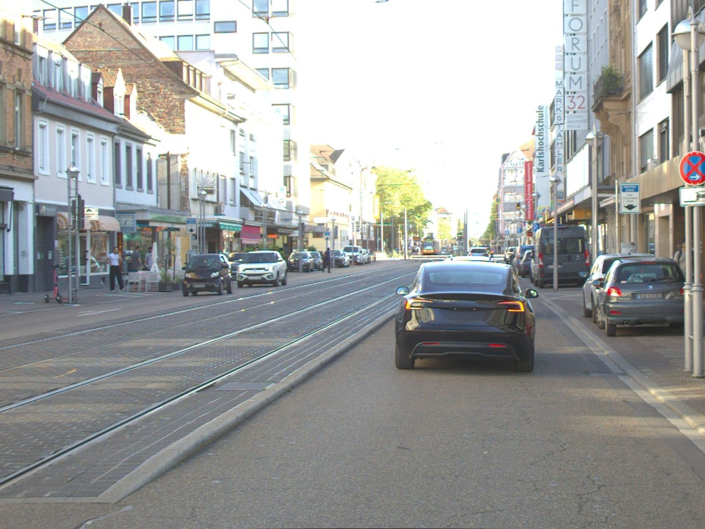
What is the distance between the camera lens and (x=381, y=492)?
9877 millimetres

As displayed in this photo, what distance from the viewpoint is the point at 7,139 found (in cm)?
5265

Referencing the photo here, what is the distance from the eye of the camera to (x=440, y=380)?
18880 millimetres

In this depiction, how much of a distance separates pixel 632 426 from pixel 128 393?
5.48 m

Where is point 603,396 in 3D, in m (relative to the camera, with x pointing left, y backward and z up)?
(-2.87, -17.19, -1.49)

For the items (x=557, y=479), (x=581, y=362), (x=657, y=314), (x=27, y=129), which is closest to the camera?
(x=557, y=479)

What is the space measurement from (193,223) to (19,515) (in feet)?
223

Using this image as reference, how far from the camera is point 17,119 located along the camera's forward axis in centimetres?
5400

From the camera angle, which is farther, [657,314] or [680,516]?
[657,314]

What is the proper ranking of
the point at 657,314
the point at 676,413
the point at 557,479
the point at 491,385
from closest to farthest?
the point at 557,479
the point at 676,413
the point at 491,385
the point at 657,314

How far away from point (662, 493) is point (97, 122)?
182 feet

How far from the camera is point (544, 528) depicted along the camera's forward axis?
8692mm

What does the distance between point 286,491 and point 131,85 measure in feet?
216

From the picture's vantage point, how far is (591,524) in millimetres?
8799

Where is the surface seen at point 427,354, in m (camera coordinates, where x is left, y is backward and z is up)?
(-0.94, -18.95, -1.12)

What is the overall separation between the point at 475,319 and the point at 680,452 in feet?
21.8

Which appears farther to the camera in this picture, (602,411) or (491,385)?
(491,385)

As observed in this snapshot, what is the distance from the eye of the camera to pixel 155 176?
75.6 meters

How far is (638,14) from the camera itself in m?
64.0

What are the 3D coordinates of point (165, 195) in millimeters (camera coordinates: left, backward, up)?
(9631, -77646, 3539)

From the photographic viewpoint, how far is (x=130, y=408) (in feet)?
48.2

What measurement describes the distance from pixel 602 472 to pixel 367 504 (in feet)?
7.84

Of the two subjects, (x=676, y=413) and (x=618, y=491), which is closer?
(x=618, y=491)
